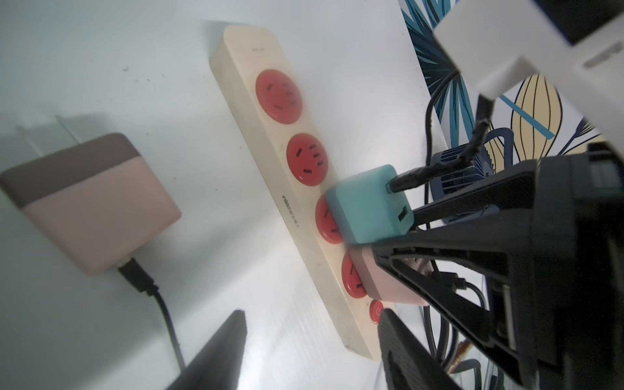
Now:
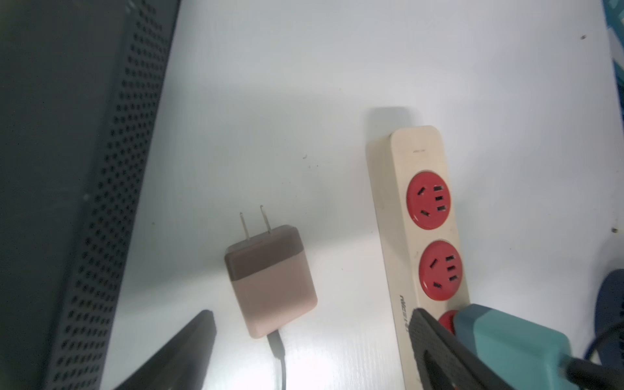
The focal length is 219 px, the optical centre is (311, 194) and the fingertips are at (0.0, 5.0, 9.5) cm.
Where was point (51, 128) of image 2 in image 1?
out of view
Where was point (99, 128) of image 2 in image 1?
out of view
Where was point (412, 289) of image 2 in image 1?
[287, 182]
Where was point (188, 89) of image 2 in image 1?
out of view
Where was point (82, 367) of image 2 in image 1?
out of view
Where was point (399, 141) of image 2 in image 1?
[233, 38]
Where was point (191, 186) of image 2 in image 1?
out of view
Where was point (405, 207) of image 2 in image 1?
[258, 103]
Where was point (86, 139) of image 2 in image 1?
out of view
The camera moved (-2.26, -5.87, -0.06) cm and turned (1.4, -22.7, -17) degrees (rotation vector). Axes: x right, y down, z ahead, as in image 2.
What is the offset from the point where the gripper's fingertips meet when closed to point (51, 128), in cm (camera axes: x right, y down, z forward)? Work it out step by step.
In image 1: out of view, so can't triangulate
Depth ≈ 7.7 cm
Right of the camera = (x - centre x) · depth / focal length = (51 - 311) · 7.7 / 219 = -9.1 cm
Down from the camera = (y - centre y) · depth / focal length = (128 - 194) · 7.7 / 219 = -2.3 cm
Offset = (right, down, depth) - fingertips = (-9.1, -2.3, 7.7) - (0.0, 5.0, 9.5) = (-9.1, -7.3, -1.8) cm
If I closed now, would that point be between the fingertips? no
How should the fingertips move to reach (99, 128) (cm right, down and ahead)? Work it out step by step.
In image 1: out of view, so can't triangulate
Depth ≈ 8.2 cm
Right of the camera ≈ -8.0 cm
Down from the camera ≈ -2.3 cm
Offset = (right, down, depth) - fingertips = (-8.0, -2.3, 8.2) - (0.0, 5.0, 9.5) = (-8.0, -7.3, -1.3) cm
If I closed now, would that point be between the fingertips? no
